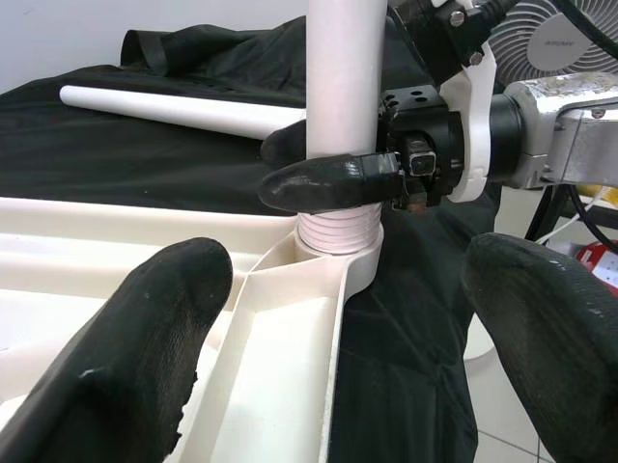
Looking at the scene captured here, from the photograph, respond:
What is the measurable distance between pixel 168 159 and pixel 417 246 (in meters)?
0.252

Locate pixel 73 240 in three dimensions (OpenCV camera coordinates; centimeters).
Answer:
(-15.6, 0.9, 25.1)

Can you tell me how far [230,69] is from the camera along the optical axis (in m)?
0.564

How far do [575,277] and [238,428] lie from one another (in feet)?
0.470

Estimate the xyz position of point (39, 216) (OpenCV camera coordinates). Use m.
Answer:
(-0.177, -0.006, 0.249)

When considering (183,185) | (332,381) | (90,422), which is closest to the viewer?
(90,422)

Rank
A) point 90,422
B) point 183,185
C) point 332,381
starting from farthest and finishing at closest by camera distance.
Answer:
point 183,185 → point 332,381 → point 90,422

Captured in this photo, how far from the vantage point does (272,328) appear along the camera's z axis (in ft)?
0.658

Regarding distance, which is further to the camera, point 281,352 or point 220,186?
point 220,186

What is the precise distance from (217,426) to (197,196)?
0.210 metres

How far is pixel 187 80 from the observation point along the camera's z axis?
0.558m

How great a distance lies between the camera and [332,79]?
0.628ft

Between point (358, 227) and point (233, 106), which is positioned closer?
point (358, 227)

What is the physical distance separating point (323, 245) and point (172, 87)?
1.362 ft

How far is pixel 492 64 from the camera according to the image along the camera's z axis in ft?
0.590

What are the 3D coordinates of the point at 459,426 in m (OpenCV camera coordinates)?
(0.068, 0.095, 0.184)

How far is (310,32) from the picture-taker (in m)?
0.191

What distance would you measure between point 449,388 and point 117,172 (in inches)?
12.89

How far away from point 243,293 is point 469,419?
0.126 m

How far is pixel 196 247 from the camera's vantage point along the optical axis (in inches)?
3.57

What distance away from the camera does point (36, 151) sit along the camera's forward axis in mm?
388

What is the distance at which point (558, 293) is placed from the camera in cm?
6.9

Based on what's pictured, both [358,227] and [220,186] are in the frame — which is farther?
[220,186]
